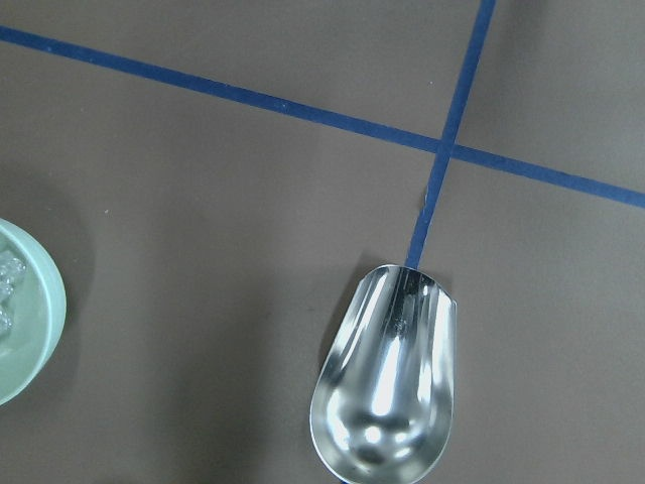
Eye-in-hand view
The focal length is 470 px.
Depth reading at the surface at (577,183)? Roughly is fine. around 0.33 meters
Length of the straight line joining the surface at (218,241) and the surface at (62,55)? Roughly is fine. around 0.17 meters
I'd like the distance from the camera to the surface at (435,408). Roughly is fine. around 0.32 meters
